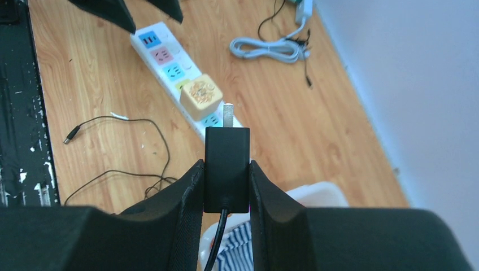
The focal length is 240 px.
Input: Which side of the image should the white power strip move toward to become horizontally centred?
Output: right
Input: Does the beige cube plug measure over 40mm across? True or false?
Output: true
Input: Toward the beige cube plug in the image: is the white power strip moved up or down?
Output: down
